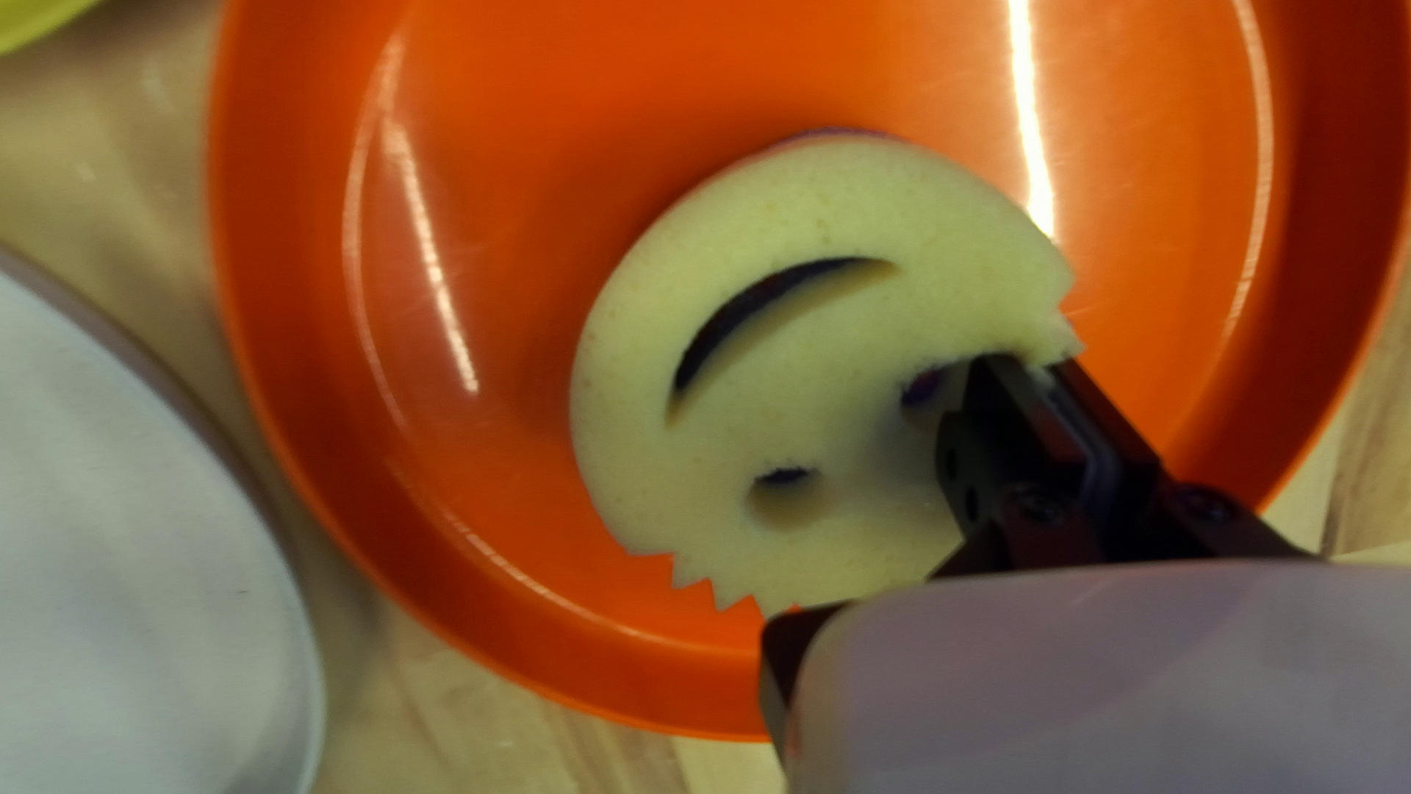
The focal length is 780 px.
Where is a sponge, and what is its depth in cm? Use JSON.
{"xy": [765, 398], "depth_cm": 15.3}
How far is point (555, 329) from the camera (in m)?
0.18
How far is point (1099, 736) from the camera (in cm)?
6.3
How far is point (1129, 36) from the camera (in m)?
0.17
